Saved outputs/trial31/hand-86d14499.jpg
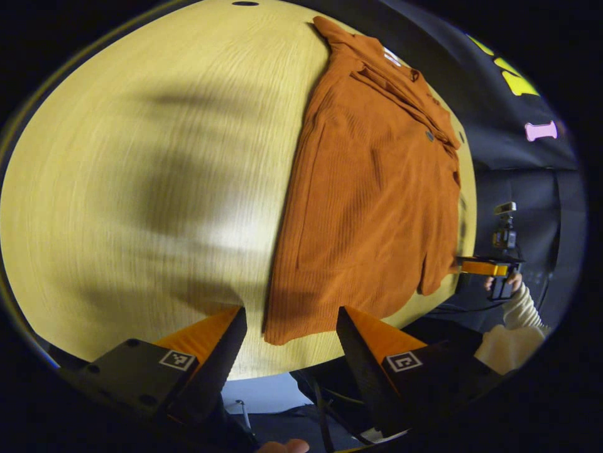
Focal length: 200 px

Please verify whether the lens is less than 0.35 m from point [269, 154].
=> Yes
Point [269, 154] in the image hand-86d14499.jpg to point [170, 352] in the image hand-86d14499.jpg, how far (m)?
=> 0.158 m
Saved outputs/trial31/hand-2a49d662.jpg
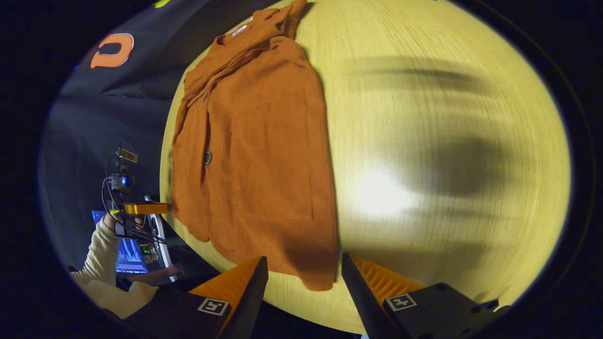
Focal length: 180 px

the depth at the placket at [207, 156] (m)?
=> 0.271 m
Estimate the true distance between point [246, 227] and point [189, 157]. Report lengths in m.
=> 0.216 m
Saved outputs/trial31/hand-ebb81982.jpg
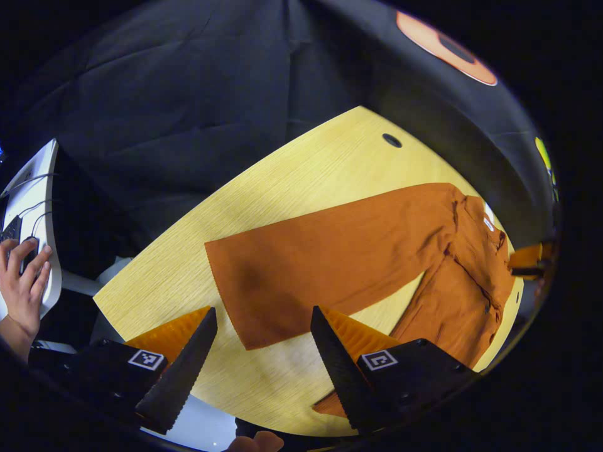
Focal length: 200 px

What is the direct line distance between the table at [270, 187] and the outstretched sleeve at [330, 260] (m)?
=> 0.123 m
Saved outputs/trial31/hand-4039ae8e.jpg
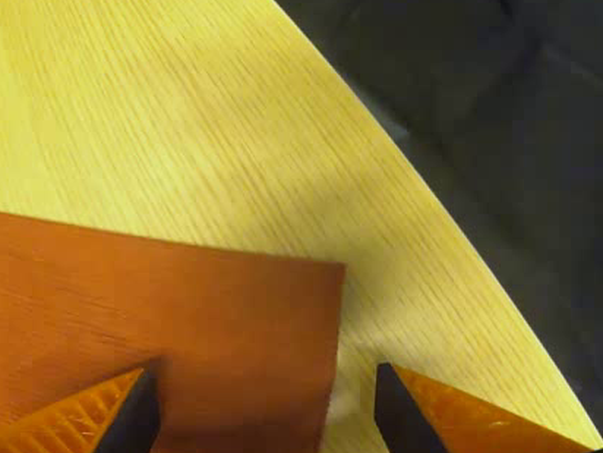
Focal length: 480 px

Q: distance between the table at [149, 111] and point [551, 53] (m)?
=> 0.439 m
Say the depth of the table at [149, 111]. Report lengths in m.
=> 0.189 m
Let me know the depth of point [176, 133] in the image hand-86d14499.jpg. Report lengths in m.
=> 0.105 m
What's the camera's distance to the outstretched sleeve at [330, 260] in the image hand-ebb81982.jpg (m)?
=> 0.214 m
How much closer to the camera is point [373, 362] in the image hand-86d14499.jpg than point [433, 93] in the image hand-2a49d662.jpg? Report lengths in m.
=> 0.033 m
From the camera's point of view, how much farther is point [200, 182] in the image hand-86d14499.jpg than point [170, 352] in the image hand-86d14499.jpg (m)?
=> 0.060 m
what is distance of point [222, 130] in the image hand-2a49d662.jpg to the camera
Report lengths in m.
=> 0.243 m
